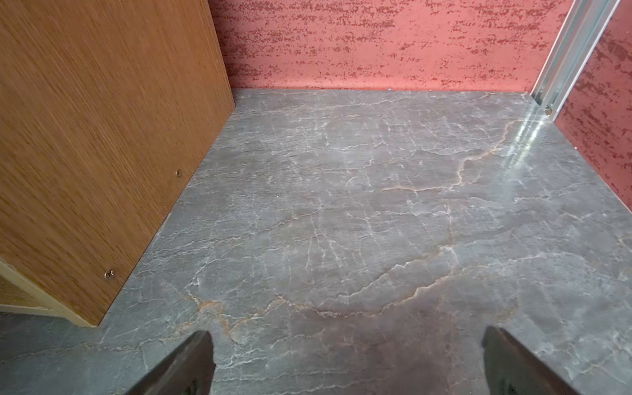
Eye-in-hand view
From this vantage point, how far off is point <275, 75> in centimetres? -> 43.3 cm
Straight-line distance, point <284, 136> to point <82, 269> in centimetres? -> 20.7 cm
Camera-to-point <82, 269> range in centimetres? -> 19.1 cm
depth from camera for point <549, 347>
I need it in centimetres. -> 17.1 cm
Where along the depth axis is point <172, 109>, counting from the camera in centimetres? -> 26.6 cm
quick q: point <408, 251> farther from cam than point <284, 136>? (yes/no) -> No
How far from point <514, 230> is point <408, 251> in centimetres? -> 9.6 cm
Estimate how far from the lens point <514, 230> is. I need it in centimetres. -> 22.9 cm
